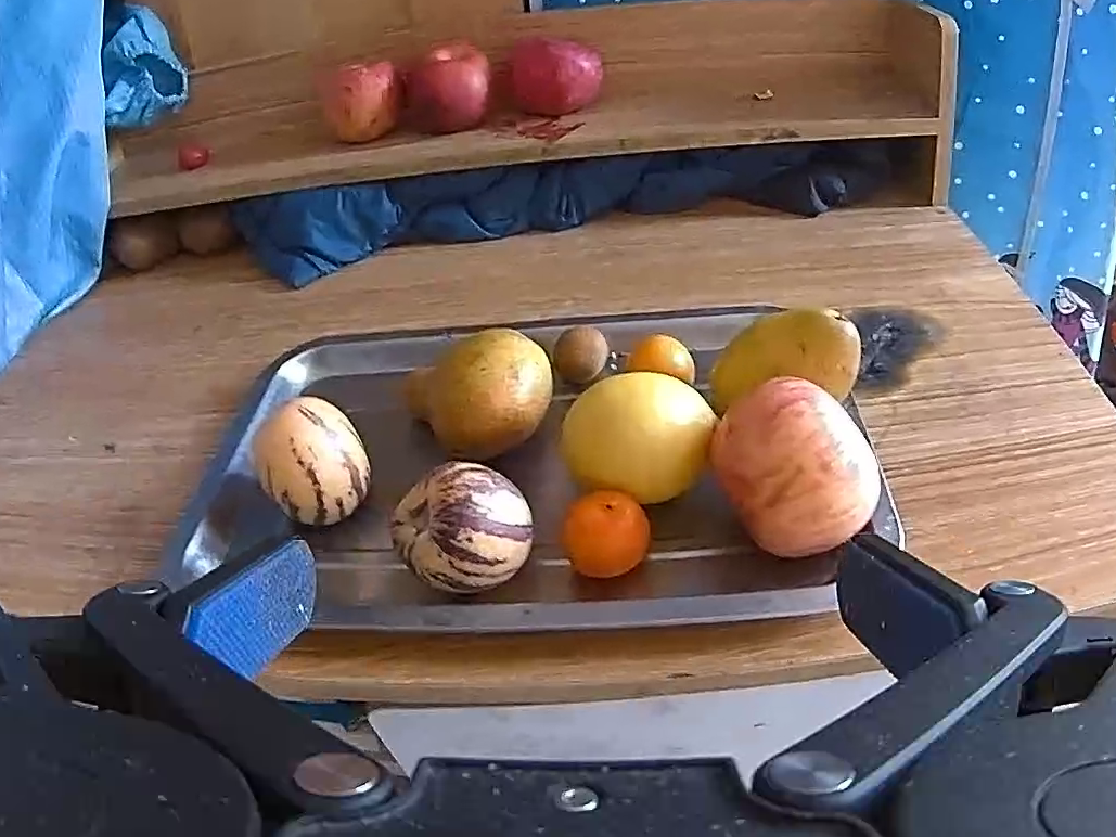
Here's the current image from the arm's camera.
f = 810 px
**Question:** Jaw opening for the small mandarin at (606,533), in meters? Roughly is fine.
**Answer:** 0.03 meters.

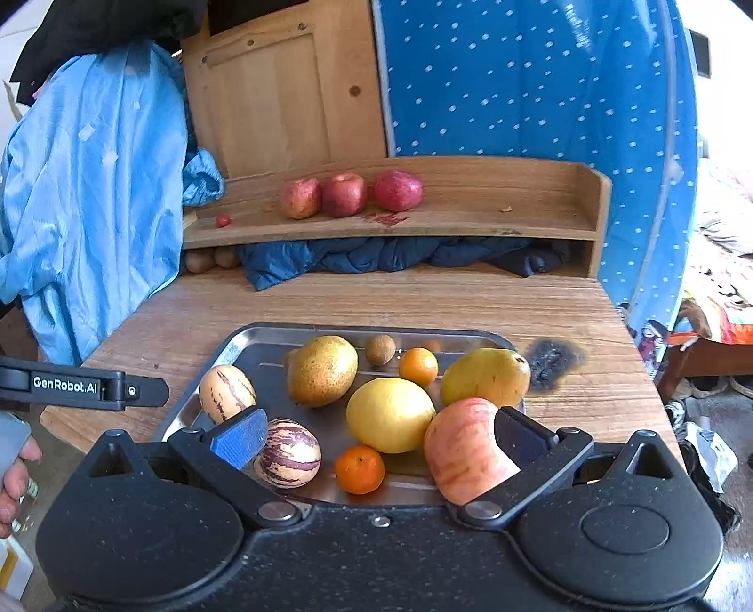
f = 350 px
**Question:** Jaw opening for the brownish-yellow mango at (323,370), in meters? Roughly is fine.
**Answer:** 0.06 meters.

